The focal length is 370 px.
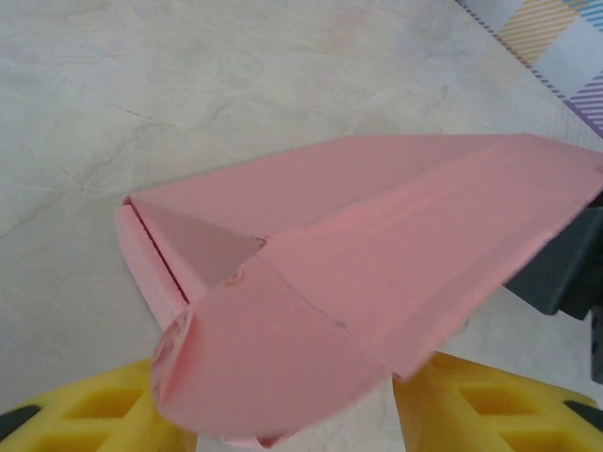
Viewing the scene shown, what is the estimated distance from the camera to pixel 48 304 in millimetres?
160

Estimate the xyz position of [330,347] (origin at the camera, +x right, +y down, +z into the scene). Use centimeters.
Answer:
(0.6, 2.0, 6.2)

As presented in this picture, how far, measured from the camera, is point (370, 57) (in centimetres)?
39.8

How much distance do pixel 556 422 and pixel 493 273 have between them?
30 millimetres

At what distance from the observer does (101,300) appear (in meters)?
0.168

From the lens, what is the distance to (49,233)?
177mm

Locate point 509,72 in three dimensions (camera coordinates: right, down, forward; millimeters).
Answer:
(308, -225, 529)

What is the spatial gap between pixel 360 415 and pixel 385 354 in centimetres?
14.1

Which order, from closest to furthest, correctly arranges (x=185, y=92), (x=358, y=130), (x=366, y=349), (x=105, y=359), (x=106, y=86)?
(x=366, y=349) → (x=105, y=359) → (x=106, y=86) → (x=185, y=92) → (x=358, y=130)

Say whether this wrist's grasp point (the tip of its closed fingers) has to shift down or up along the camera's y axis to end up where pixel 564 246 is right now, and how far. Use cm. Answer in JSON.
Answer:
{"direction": "up", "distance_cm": 2.7}

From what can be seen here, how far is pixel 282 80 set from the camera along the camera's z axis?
31.6cm

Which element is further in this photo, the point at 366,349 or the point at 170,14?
the point at 170,14

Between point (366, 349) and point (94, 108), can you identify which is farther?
point (94, 108)

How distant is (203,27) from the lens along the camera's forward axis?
1.050 ft

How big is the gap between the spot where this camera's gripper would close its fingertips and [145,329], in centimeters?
10.3

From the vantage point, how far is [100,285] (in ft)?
0.564

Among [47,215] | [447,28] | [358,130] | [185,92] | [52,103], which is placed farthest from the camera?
[447,28]

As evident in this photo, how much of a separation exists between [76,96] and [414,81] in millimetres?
329

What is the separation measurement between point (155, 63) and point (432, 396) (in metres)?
0.287

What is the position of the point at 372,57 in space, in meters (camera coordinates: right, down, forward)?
(0.083, -0.184, 0.400)

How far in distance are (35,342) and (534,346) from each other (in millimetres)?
287

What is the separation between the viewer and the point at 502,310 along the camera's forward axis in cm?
25.5

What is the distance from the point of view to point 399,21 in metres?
0.490

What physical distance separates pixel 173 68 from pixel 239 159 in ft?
0.316

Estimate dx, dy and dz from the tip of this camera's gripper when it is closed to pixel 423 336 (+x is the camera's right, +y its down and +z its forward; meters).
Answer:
(0.021, -0.016, -0.029)

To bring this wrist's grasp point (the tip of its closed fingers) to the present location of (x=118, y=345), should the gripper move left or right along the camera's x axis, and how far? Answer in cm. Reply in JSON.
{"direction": "left", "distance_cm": 7.9}

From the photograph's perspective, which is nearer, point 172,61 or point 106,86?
point 106,86
